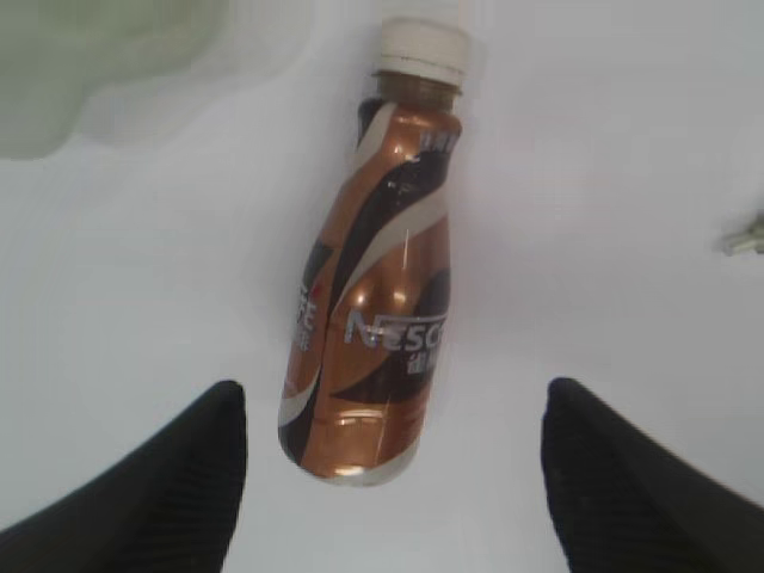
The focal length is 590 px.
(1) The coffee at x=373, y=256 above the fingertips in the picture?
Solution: yes
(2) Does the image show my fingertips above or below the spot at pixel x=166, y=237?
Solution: below
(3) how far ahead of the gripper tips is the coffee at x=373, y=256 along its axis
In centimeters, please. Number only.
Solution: 8.6
